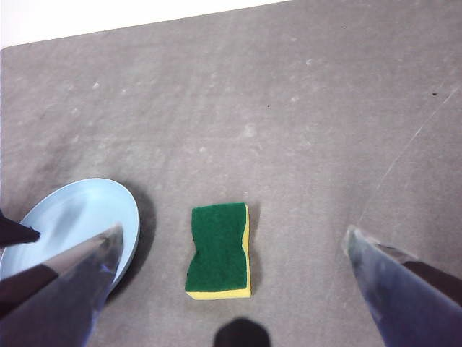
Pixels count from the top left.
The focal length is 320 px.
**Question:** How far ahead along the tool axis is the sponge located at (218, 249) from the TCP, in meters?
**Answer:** I'd say 0.188 meters.

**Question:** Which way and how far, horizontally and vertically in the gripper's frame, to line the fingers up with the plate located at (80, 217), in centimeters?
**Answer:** The alignment correction needed for the plate located at (80, 217) in the gripper frame is 22.1 centimeters to the left and 15.6 centimeters down.

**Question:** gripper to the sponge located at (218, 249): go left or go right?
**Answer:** Left, no doubt.

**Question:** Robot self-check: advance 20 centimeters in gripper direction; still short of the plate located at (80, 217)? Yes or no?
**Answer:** Yes.

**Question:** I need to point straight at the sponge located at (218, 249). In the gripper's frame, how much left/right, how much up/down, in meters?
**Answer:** You'd move 0.020 meters to the left and 0.136 meters down.

